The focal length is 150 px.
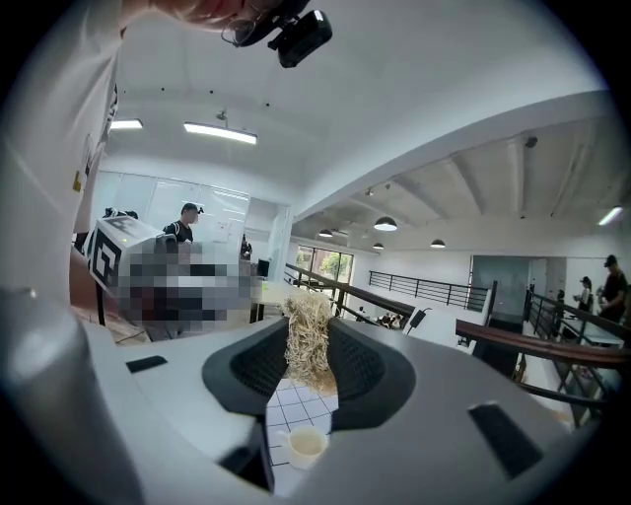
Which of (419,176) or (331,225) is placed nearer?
(419,176)

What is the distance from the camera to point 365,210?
16.568ft

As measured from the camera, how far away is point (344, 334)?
79mm

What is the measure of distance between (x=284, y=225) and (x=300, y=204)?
0.601m

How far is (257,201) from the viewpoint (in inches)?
130.94

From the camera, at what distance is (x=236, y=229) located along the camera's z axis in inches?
119.28

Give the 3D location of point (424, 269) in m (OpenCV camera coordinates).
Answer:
(4.312, 0.818, 4.940)

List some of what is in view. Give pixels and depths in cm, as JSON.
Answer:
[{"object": "scrubber", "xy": [307, 343], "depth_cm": 9.4}]

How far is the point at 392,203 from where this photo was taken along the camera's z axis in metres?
4.292

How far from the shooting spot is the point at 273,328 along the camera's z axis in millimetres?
82

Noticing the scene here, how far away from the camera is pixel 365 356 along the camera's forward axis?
2.36 inches

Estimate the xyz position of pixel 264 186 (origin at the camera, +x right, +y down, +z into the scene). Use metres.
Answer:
(-1.069, -1.382, 3.127)

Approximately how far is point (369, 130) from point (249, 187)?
258.9cm

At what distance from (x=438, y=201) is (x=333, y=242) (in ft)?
13.247

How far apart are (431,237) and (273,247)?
5.452m

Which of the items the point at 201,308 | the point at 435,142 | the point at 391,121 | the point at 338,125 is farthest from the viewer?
the point at 338,125

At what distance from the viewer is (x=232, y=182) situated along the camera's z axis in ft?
9.395

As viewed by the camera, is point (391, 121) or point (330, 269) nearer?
point (391, 121)
